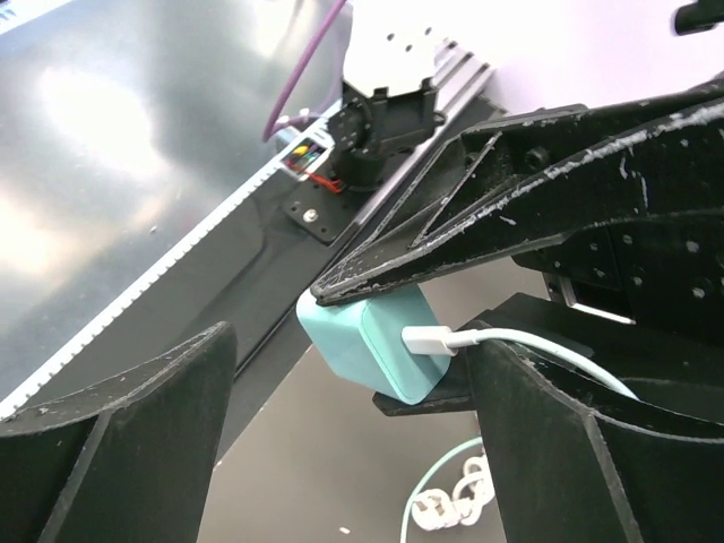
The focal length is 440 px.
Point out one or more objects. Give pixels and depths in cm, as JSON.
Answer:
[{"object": "teal plug", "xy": [368, 352], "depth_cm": 13.8}]

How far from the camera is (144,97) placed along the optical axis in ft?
1.668

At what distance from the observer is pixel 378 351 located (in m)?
0.137

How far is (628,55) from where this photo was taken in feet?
1.812

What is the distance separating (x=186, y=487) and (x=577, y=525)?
0.085 metres

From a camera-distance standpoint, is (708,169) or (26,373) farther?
(26,373)

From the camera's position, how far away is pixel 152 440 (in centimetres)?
8.8

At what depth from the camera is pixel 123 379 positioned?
0.095m

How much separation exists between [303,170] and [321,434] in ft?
0.944

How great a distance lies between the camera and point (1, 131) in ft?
1.498

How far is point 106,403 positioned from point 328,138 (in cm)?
49.7

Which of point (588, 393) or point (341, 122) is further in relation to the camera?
point (341, 122)

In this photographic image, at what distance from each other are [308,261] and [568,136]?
363 mm

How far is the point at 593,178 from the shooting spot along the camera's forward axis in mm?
98

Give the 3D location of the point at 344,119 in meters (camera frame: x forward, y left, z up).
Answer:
(0.409, 0.016, 0.144)

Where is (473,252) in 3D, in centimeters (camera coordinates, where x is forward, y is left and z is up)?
(11.8, -3.0, 0.6)

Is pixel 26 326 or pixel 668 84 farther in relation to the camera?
pixel 668 84

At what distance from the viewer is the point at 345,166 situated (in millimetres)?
476
